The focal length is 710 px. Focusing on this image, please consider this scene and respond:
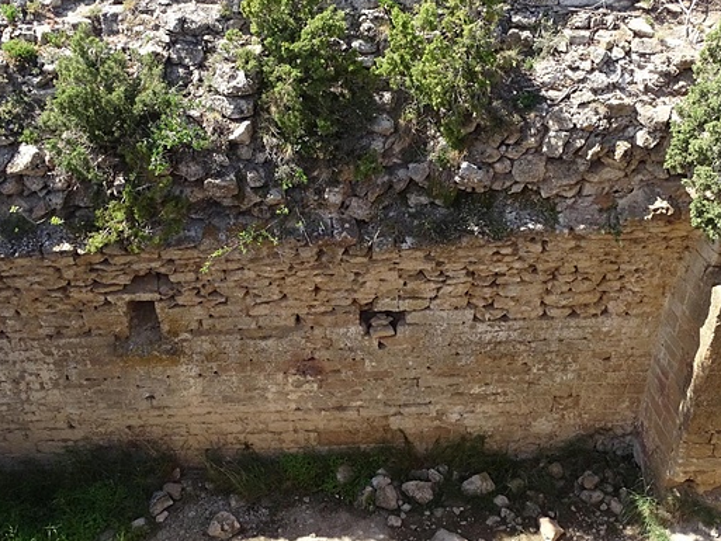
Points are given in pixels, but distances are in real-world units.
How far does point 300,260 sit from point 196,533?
2911 mm

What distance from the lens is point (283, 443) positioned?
7.40 metres

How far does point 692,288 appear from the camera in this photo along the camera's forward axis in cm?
614

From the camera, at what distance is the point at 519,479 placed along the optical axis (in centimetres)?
730

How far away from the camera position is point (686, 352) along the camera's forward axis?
6.34 meters

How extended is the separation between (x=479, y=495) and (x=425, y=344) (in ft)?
5.49

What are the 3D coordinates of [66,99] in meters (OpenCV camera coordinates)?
(-2.29, -1.34, 5.42)

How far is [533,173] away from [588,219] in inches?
24.5

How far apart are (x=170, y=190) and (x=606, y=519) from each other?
514cm

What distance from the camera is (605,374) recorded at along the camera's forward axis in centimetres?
706

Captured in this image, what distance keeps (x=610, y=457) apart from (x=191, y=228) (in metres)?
4.88

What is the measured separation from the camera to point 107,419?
7.11 m

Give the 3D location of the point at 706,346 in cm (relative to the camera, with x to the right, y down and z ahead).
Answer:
(289, 63, 601)

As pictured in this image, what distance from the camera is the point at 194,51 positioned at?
5.87 m

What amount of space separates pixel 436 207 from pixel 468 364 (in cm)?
173

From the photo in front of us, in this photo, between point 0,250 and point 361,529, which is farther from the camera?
point 361,529

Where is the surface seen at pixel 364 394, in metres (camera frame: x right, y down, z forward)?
(0.04, 1.21, 7.07)

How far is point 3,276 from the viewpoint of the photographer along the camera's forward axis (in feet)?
20.0

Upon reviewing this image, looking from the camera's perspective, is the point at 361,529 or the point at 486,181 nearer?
the point at 486,181

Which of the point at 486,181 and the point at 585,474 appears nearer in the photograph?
the point at 486,181

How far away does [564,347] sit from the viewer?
6837 mm
